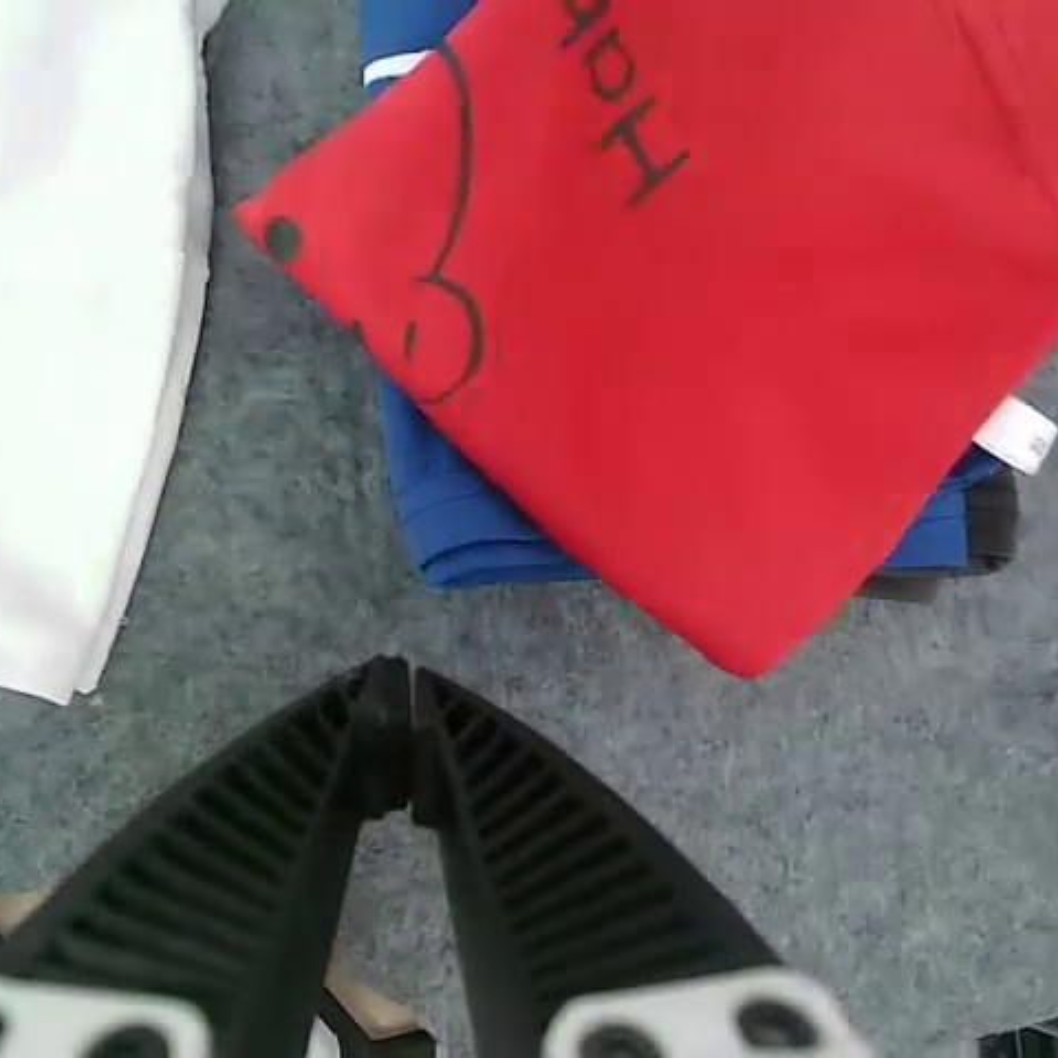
- Edge to edge, how wide is the small white tag (metres)?
- Roughly 0.016 meters.
- Determine the distance from the thin black line drawing at pixel [468, 150] to the red shirt at pixel [792, 375]. Answer in metres.
- Roughly 0.082 meters.
